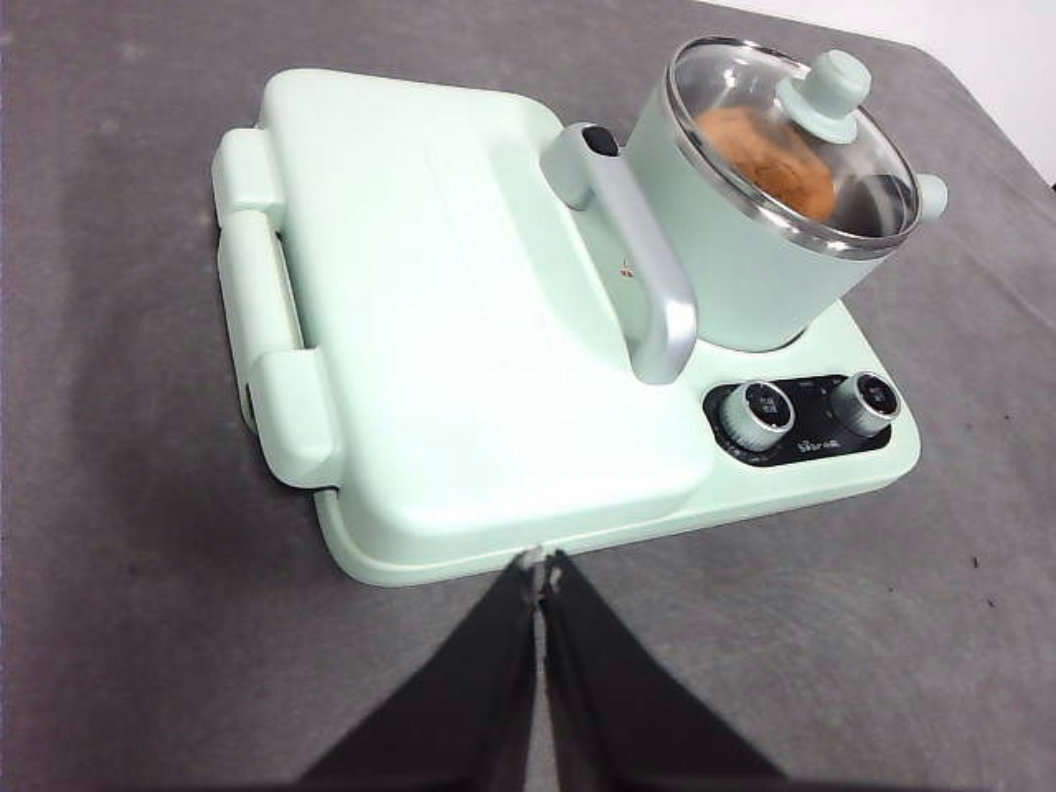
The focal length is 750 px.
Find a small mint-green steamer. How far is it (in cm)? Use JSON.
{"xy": [743, 248], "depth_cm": 37.0}
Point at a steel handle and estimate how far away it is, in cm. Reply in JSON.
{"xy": [636, 248], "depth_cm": 33.7}
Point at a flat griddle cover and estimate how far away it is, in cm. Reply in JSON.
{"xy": [447, 297], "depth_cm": 32.3}
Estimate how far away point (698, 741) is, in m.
0.071
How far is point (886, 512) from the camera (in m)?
0.485
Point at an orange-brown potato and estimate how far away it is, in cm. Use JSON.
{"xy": [763, 152], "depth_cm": 40.3}
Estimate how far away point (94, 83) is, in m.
0.431
